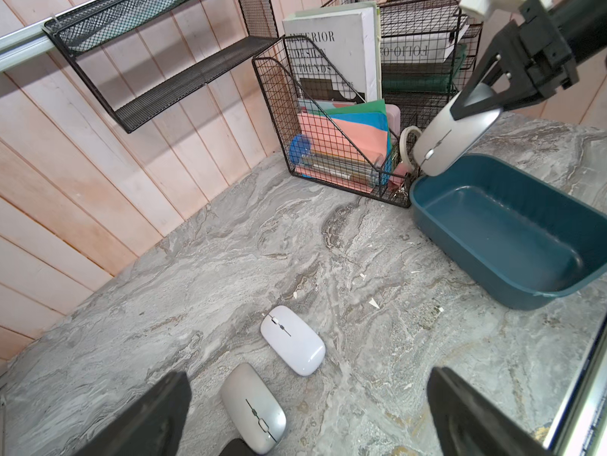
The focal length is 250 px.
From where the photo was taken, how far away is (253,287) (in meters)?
0.47

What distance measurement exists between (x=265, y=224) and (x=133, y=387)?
1.126 feet

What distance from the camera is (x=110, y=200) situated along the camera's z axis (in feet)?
1.79

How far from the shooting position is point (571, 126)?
0.50m

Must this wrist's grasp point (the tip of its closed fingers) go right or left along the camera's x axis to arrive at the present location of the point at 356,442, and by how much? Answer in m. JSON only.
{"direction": "right", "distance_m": 0.061}

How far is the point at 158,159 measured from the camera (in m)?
0.58

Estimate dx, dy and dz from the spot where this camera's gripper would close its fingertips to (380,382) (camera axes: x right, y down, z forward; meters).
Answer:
(0.098, 0.135, 0.231)

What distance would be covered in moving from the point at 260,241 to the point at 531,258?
0.45 meters

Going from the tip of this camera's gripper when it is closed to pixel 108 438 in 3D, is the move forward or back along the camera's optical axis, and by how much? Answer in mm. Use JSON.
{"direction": "back", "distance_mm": 29}

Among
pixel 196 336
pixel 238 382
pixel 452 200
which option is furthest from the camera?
pixel 452 200

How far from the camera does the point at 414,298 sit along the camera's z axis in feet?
1.24

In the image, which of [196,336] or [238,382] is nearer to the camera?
[238,382]

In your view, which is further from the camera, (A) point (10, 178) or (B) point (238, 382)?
(A) point (10, 178)

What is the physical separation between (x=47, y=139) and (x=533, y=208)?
2.673 feet

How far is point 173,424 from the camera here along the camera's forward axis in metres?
0.09

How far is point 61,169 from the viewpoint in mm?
480

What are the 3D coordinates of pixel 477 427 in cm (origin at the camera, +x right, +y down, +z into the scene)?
(4.8, 5.2, 6.9)

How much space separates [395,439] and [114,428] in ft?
1.06

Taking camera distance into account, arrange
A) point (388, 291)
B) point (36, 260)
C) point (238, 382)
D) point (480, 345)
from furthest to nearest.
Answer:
point (36, 260), point (388, 291), point (238, 382), point (480, 345)

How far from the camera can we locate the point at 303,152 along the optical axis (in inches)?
23.39

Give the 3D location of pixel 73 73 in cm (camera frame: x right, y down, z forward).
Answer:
(-39.2, -24.7, 44.8)

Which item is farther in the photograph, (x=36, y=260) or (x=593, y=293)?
(x=36, y=260)

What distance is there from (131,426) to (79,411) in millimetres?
512

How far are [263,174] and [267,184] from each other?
4.2 centimetres

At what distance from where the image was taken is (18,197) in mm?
456

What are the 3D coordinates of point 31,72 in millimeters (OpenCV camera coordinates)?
(-431, -231, 418)

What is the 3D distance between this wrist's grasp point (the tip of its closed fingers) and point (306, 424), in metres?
0.29
